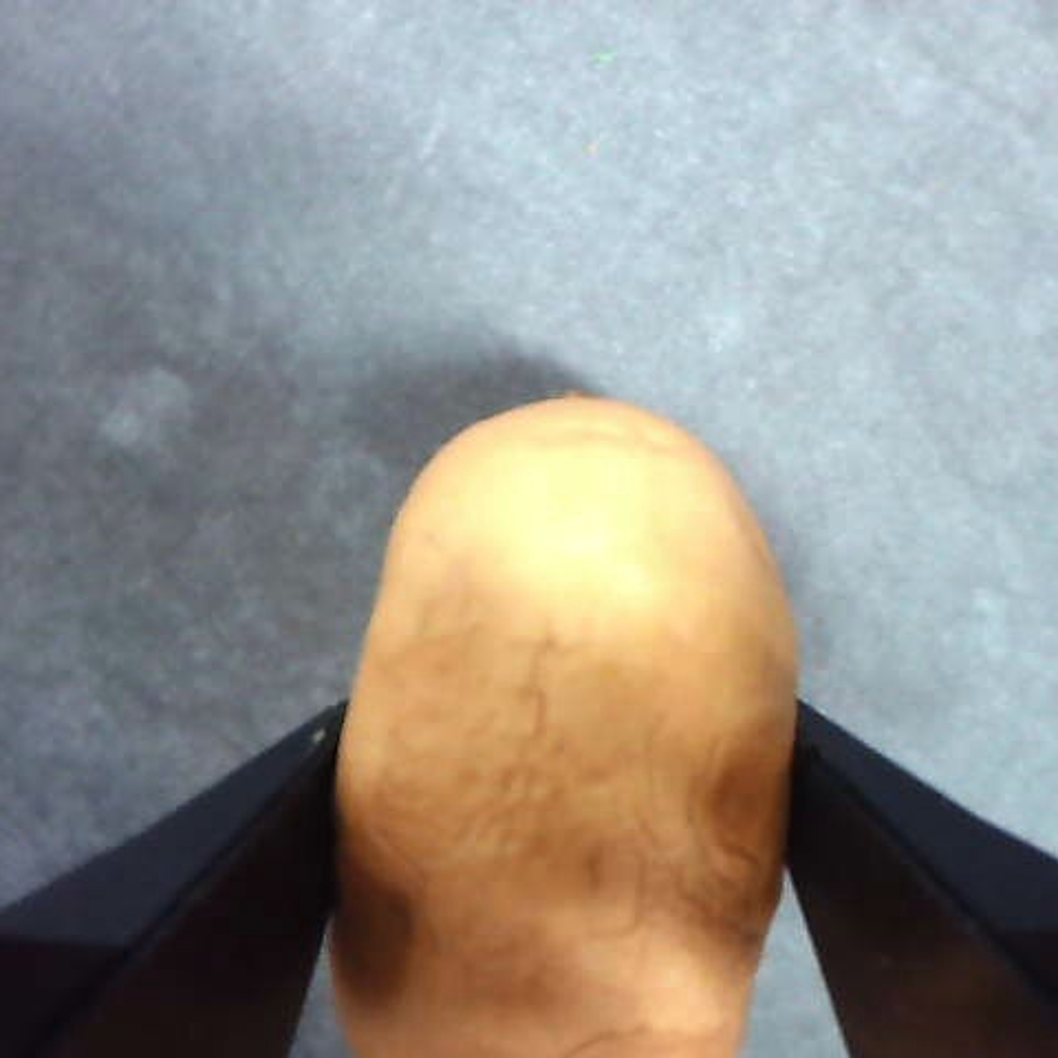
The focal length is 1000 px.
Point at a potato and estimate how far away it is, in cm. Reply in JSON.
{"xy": [569, 730], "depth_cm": 9.6}
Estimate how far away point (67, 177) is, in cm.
18.0
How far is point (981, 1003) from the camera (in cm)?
7.9
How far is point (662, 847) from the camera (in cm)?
9.7
